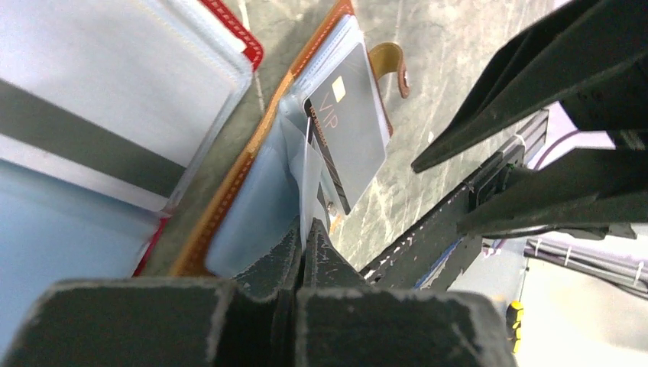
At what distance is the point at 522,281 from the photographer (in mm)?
774

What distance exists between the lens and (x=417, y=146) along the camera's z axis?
10.94 inches

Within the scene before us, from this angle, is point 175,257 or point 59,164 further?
point 175,257

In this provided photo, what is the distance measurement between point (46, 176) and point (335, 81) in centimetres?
12.0

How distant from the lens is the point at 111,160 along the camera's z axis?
0.341ft

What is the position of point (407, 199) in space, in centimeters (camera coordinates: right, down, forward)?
(7.3, 1.2, 28.4)

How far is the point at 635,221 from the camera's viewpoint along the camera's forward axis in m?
0.120

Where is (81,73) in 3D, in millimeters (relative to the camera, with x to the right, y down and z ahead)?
(-69, -32, 93)

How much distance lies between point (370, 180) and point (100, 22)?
6.32 inches

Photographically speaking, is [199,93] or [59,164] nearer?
[59,164]

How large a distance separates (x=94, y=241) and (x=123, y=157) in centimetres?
3.1

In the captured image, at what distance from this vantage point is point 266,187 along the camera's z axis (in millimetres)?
143

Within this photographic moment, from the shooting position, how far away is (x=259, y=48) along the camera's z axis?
0.144 m

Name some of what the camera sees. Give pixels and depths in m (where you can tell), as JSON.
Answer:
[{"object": "black VIP credit card", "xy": [351, 130], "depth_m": 0.183}, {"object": "thin clear sleeve page", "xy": [309, 164]}]

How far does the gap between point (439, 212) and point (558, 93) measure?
23.2 cm

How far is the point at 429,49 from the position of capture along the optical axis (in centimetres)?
26.2

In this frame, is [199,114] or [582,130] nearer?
[199,114]

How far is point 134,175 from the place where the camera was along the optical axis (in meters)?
0.109
